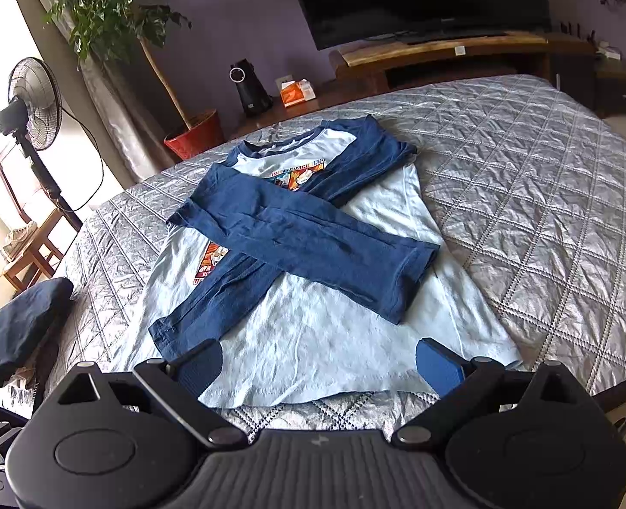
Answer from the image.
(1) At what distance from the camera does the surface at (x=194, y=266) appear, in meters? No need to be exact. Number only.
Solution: 0.41
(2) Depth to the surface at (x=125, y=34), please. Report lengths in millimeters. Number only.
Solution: 823
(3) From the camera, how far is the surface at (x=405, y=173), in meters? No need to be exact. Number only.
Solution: 0.40
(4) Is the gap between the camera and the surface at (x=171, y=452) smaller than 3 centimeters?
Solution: No.
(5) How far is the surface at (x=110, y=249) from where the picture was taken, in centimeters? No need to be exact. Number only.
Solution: 57
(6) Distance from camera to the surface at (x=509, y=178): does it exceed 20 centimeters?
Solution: Yes.
